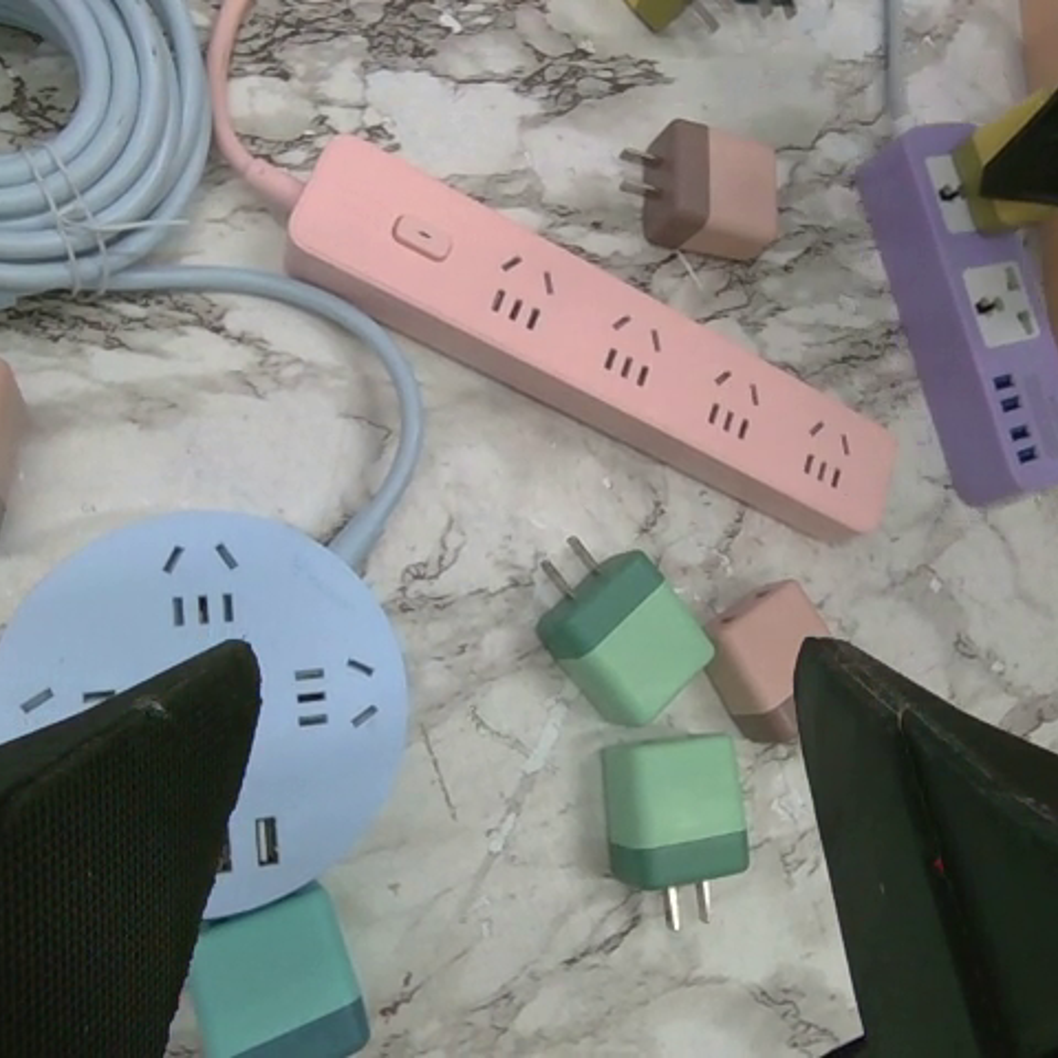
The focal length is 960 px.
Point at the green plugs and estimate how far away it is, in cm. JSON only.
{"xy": [671, 803], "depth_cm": 30.5}
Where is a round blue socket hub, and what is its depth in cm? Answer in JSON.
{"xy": [142, 627], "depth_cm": 25.1}
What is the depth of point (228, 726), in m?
0.134
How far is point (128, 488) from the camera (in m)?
0.282
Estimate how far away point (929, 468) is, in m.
0.405
